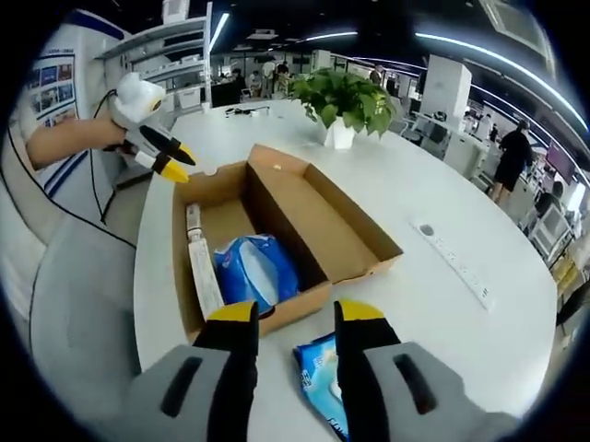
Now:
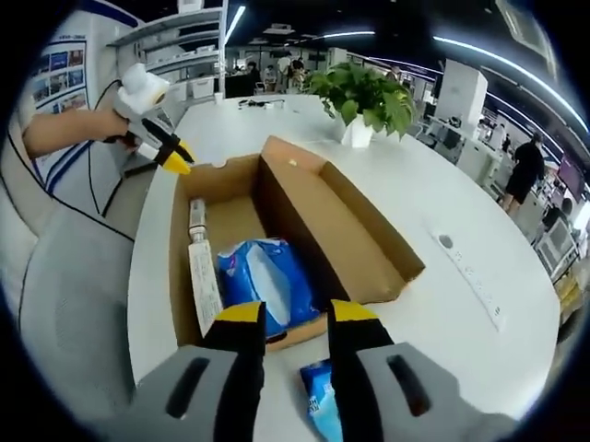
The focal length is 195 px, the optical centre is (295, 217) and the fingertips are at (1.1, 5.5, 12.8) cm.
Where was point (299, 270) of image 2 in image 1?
[285, 260]
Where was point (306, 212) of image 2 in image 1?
[290, 210]
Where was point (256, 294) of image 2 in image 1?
[249, 281]
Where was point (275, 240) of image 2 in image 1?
[263, 236]
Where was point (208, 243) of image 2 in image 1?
[205, 241]
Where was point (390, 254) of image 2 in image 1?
[369, 243]
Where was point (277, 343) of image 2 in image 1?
[267, 320]
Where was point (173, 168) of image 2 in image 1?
[170, 177]
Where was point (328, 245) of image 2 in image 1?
[310, 237]
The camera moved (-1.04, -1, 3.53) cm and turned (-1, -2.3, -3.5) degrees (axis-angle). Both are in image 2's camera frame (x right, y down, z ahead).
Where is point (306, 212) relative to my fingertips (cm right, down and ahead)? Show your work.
Same point in image 1: (290, 210)
Lens distortion: small
Corrected for the turn = (290, 210) rotated by (1, 2.3, 3.5) degrees = (298, 207)
Shift in x = 298 − 306 = -8 px, too small to triangulate
Estimated depth ≈ 24.1 cm
Right of the camera = (x − centre x) × depth / focal length = (306 − 295) × 24.1 / 195 = 1.4 cm
Down from the camera = (y − centre y) × depth / focal length = (212 − 217) × 24.1 / 195 = -0.6 cm
Offset = (right, down, depth) − fingertips = (1.4, -0.6, 24.1) − (1.1, 5.5, 12.8) = (0.3, -6.1, 11.3) cm
Between the fingers? no
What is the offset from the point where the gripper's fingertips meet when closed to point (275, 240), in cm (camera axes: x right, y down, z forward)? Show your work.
Same point in image 1: (263, 236)
Lens distortion: small
Corrected for the turn = (263, 236) rotated by (1, 2.3, 3.5) degrees = (270, 231)
Shift in y = 231 − 240 = -9 px, too small to triangulate
Estimated depth ≈ 25.1 cm
Right of the camera = (x − centre x) × depth / focal length = (275 − 295) × 25.1 / 195 = -2.6 cm
Down from the camera = (y − centre y) × depth / focal length = (240 − 217) × 25.1 / 195 = 3.0 cm
Offset = (right, down, depth) − fingertips = (-2.6, 3.0, 25.1) − (1.1, 5.5, 12.8) = (-3.7, -2.5, 12.3) cm
Between the fingers? no
